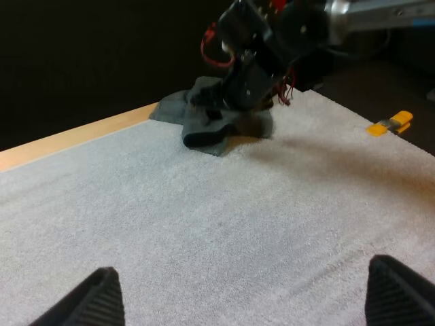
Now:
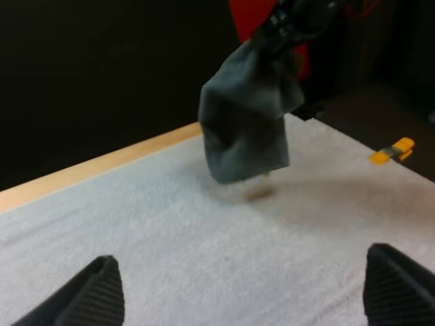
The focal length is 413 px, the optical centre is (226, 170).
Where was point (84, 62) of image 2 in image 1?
[76, 23]
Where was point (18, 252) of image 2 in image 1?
[7, 214]
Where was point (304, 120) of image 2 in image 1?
[302, 91]
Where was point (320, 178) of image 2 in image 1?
[317, 148]
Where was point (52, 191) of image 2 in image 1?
[43, 155]
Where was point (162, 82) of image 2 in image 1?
[157, 48]
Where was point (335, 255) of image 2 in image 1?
[330, 222]
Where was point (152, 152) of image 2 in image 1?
[146, 119]
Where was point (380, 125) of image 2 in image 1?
[379, 97]
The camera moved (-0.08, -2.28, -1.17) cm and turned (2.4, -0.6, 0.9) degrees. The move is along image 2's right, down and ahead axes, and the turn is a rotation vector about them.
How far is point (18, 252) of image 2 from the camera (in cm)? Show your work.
In image 1: (7, 214)
Lens distortion: small
Without the rotation = (7, 214) rotated by (-2.4, 0.6, -0.9) degrees = (12, 235)
Shift in y = 235 - 252 = -17 px
Pixels from centre = 235 - 170 = 65 px
Depth = (focal length * move down - pixels from centre * move ahead) / shift = (413 * (-2.28) - 65 * (-1.17)) / (-17) = (-941.64 - (-76.05)) / (-17) = -865.59 / (-17) = 50.9 cm
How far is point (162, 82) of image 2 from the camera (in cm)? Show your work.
In image 1: (157, 48)
Lens distortion: small
Without the rotation = (157, 48) rotated by (-2.4, 0.6, -0.9) degrees = (160, 68)
Shift in y = 68 - 82 = -14 px
Pixels from centre = 68 - 170 = -102 px
Depth = (focal length * move down - pixels from centre * move ahead) / shift = (413 * (-2.28) - (-102) * (-1.17)) / (-14) = (-941.64 - 119.34) / (-14) = -1060.98 / (-14) = 75.8 cm
